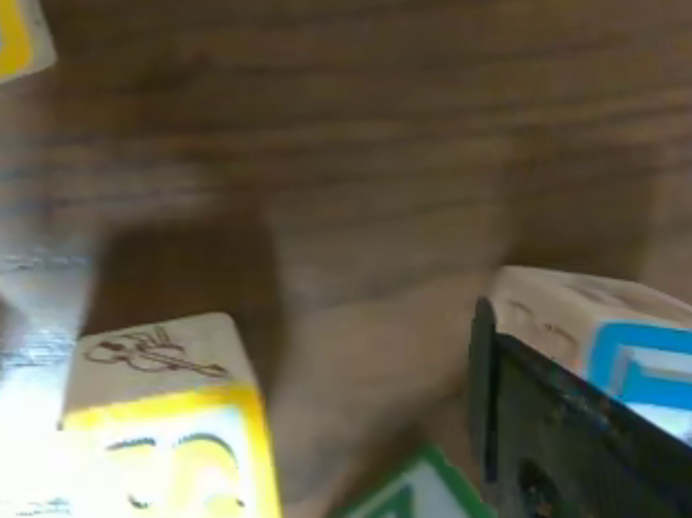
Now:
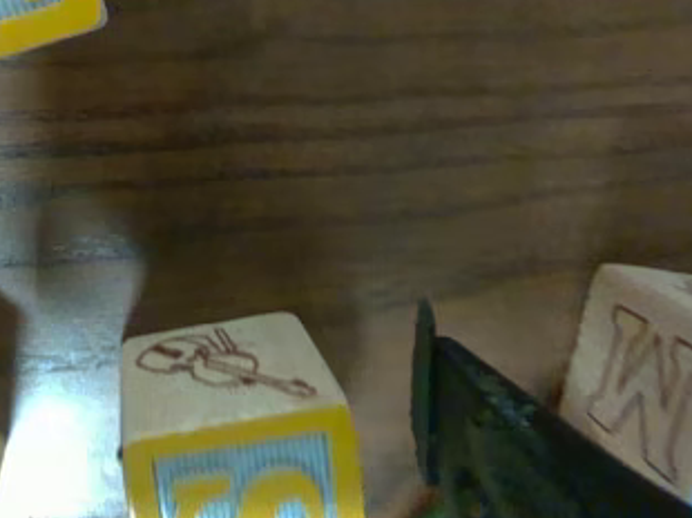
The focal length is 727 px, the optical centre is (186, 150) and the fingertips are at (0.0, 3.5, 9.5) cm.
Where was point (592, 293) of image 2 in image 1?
[494, 291]
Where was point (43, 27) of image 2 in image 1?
out of view
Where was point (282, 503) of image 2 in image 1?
[202, 471]
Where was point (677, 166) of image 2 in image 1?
[567, 177]
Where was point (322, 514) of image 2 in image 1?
[238, 481]
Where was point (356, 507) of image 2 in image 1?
[267, 475]
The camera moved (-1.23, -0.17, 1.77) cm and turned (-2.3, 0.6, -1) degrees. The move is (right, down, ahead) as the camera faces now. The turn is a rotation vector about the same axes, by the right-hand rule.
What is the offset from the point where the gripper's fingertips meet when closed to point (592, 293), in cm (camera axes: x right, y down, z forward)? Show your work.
Match in image 1: (494, 291)
Lens distortion: small
With the camera's turn undone = (494, 291) rotated by (2.3, -0.6, 1) degrees = (481, 266)
Disparity in x = 481 - 592 = -111 px
Pixels from centre = 481 - 186 = 295 px
Depth = (focal length × move right - pixels from centre × move ahead) / disparity = (727 × (-1.23) - 295 × 1.77) / (-111) = (-894.21 - 522.15) / (-111) = -1416.36 / (-111) = 12.8 cm
Right of the camera = (x - centre x) × depth / focal length = (592 - 186) × 12.8 / 727 = 7.1 cm
Down from the camera = (y - centre y) × depth / focal length = (293 - 150) × 12.8 / 727 = 2.5 cm
Offset = (right, down, depth) - fingertips = (7.1, 2.5, 12.8) - (0.0, 3.5, 9.5) = (7.1, -1.0, 3.3) cm
Between the fingers? no
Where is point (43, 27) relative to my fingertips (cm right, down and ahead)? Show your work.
Match in image 1: out of view, so can't triangulate
Estimated depth ≈ 8.1 cm
Right of the camera = (x - centre x) × depth / focal length = (43 - 186) × 8.1 / 727 = -1.6 cm
Down from the camera = (y - centre y) × depth / focal length = (27 - 150) × 8.1 / 727 = -1.4 cm
Offset = (right, down, depth) - fingertips = (-1.6, -1.4, 8.1) - (0.0, 3.5, 9.5) = (-1.6, -4.9, -1.4) cm
Between the fingers? no
